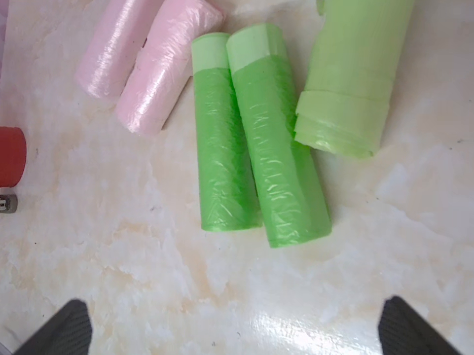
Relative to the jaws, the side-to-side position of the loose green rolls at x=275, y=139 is 31 millimetres to the right.
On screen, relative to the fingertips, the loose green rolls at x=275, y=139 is higher.
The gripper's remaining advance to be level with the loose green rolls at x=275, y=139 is 137 millimetres.
